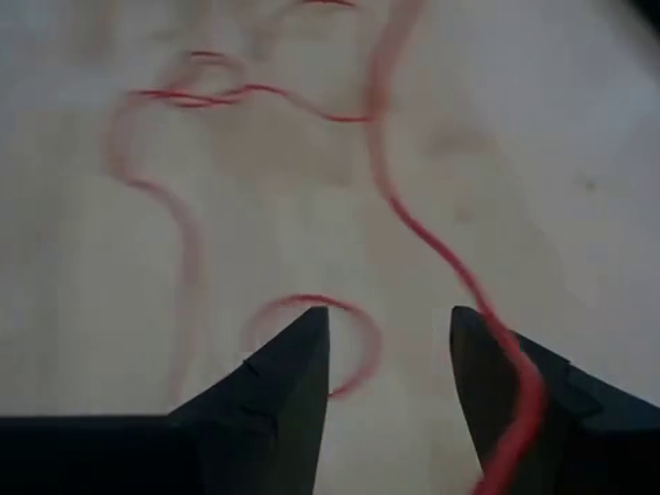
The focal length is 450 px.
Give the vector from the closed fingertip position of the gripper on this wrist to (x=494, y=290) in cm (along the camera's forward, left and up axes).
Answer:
(10.1, -6.4, -0.2)

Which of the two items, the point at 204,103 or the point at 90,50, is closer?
the point at 204,103

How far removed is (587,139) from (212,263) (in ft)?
0.707

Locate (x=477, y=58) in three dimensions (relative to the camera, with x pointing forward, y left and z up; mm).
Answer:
(278, -94, 120)

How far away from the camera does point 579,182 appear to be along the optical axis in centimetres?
23.1

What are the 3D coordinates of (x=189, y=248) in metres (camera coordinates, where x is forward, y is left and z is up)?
(0.238, 0.074, 0.000)

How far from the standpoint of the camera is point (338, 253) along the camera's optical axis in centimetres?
22.7

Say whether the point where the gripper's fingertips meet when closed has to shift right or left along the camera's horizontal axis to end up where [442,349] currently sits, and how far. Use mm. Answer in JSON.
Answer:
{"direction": "right", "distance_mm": 36}

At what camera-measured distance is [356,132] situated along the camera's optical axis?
26.1cm

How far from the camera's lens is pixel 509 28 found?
0.943 feet

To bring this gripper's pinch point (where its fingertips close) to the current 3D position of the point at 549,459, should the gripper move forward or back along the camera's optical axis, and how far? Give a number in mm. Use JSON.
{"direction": "back", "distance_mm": 48}

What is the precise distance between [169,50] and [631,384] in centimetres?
33.3

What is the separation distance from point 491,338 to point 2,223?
0.280 m

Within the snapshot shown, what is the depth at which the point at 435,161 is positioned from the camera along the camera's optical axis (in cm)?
24.6

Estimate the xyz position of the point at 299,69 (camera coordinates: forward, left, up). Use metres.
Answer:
(0.289, 0.020, 0.115)

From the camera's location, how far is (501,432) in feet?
0.245

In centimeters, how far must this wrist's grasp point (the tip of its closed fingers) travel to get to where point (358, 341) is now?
10.1

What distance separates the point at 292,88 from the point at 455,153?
0.111m

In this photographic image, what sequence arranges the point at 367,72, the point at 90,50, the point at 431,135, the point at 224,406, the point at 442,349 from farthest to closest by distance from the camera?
the point at 90,50
the point at 367,72
the point at 431,135
the point at 442,349
the point at 224,406

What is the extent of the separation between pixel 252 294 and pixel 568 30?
260mm

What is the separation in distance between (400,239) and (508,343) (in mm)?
149

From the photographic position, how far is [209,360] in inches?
8.24

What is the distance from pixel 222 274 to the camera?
22.9 centimetres

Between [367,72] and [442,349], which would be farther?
[367,72]

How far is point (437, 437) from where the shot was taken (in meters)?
0.184

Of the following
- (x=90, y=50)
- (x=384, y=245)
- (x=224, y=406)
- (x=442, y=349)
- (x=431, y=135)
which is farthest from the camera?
(x=90, y=50)

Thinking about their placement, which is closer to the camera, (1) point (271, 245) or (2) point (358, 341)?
(2) point (358, 341)
